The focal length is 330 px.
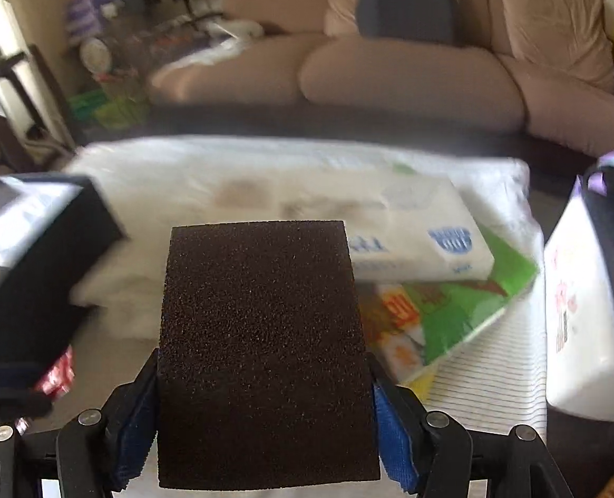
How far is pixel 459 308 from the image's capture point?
25.1cm

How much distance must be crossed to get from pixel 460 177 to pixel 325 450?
345 mm

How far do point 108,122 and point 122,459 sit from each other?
163.8 centimetres

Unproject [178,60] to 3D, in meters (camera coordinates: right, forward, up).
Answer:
(-0.485, 1.065, 0.768)

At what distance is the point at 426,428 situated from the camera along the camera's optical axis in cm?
6.9

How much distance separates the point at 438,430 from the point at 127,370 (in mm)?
272

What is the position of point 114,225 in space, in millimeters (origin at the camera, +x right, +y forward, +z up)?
(-212, 314, 28)

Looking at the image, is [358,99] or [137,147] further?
[358,99]

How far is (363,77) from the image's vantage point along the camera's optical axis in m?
0.801

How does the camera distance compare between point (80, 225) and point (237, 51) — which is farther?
point (237, 51)

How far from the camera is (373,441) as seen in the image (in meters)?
0.082

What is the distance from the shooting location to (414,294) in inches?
10.09

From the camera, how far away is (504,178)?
32.5 cm

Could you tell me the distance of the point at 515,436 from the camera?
0.060 metres

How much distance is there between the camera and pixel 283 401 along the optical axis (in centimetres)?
8.7

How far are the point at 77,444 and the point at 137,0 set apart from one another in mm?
2004

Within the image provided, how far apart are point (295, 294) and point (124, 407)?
6.4 centimetres

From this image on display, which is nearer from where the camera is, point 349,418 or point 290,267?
point 349,418

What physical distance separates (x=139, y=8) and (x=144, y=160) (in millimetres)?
1529

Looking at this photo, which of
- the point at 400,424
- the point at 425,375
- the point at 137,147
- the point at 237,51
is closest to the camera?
the point at 400,424

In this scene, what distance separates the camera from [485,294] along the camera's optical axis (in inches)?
10.27

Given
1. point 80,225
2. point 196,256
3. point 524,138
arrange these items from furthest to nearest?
point 524,138 → point 80,225 → point 196,256

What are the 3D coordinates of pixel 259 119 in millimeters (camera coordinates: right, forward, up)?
(-141, 965, 414)
